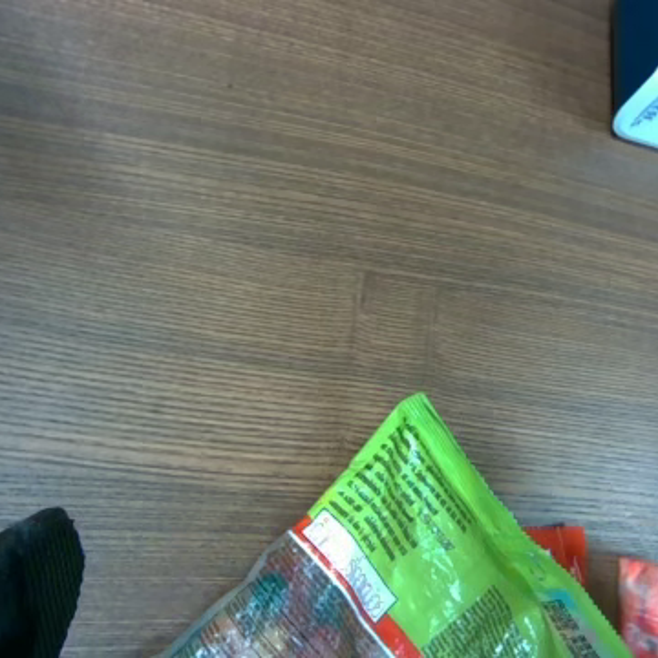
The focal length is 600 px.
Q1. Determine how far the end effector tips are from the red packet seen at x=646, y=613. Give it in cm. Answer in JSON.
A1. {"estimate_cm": 21.8}

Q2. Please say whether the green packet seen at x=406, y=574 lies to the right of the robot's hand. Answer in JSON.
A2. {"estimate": true}

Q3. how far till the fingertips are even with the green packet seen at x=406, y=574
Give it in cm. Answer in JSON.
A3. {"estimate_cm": 9.2}

